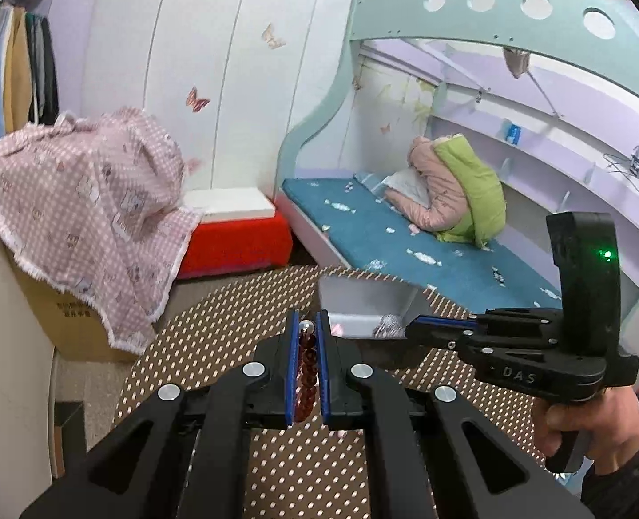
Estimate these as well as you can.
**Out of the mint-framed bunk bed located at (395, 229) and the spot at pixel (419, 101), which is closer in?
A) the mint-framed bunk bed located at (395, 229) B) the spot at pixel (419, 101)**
A)

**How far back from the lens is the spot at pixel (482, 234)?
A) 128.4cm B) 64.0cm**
A)

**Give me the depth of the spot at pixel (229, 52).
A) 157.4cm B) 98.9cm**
B)

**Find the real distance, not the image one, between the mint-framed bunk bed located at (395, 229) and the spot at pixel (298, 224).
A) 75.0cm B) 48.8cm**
B)

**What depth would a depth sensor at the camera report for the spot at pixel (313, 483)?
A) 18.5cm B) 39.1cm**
A)

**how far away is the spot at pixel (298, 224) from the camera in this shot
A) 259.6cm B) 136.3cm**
B)

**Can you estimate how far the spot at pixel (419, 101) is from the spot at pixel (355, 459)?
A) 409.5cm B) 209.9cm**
B)

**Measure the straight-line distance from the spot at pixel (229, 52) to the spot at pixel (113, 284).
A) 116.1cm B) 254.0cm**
A)

